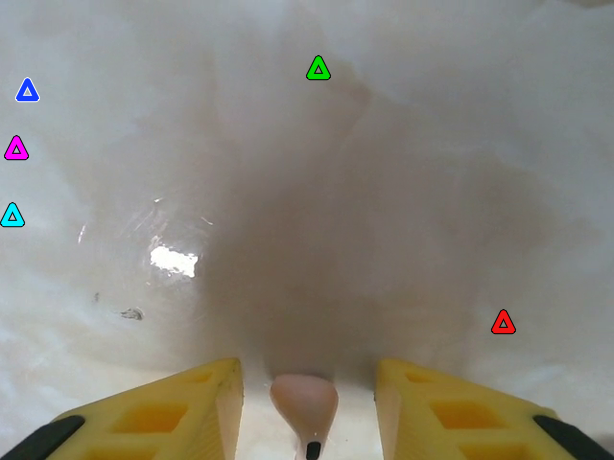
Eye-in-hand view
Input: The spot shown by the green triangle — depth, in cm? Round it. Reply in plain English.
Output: Measured from the camera, the spot shown by the green triangle is 7 cm away.
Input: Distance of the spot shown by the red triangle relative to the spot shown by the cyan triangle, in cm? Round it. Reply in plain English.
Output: The distance separating the spot shown by the cyan triangle and the spot shown by the red triangle is roughly 12 cm.
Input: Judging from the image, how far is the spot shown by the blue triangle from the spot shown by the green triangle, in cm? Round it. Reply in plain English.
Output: The real-world distance between the spot shown by the blue triangle and the spot shown by the green triangle is approximately 6 cm.
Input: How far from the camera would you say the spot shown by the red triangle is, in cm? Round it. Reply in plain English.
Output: The distance from the camera to the spot shown by the red triangle is 9 cm.
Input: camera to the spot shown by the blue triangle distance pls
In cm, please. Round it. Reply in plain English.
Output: The z-distance from the camera to the spot shown by the blue triangle is 8 cm.
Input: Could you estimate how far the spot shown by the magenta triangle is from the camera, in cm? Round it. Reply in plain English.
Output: The range from the camera to the spot shown by the magenta triangle is 8 cm.
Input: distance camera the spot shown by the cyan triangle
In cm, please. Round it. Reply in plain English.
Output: Looking through the camera, the spot shown by the cyan triangle is about 9 cm away.
